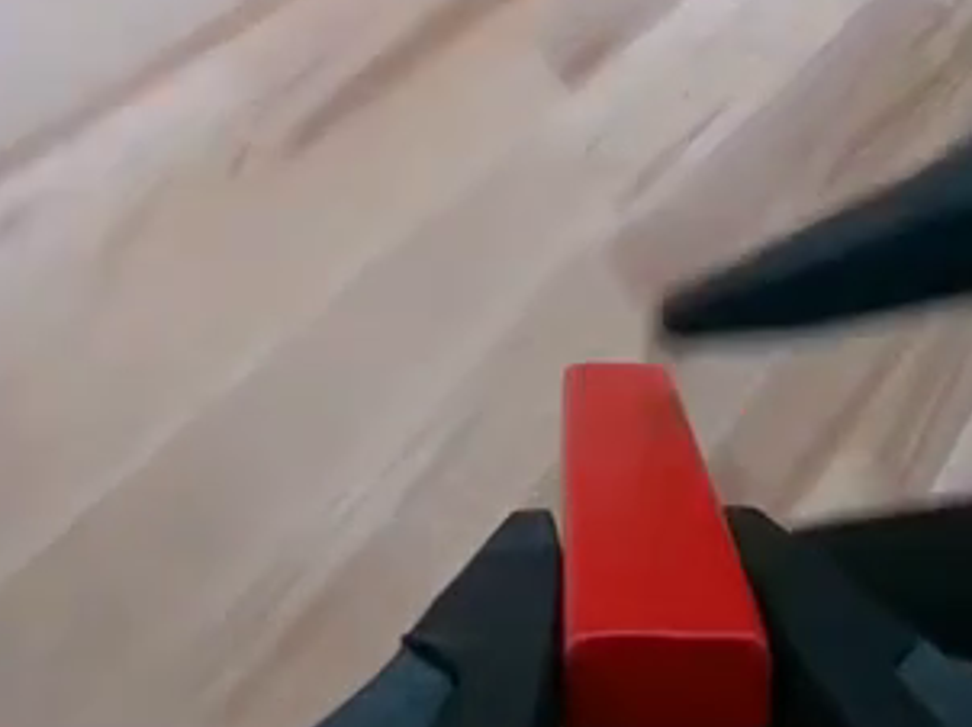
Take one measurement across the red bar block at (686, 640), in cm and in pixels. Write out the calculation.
True size: about 1.5 cm
Edges: (564, 640), (764, 640)
Apparent size = 764 - 564 = 200 px
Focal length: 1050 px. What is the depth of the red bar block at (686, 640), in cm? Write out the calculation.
Distance = focal length * true size / apparent size = 1050 * 1.5 / 200 = 7.9 cm
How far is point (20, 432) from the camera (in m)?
0.283
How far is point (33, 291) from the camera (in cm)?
29.5
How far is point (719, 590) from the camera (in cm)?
8.1
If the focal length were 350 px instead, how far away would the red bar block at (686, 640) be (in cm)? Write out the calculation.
Distance = focal length * true size / apparent size = 350 * 1.5 / 200 = 2.6 cm
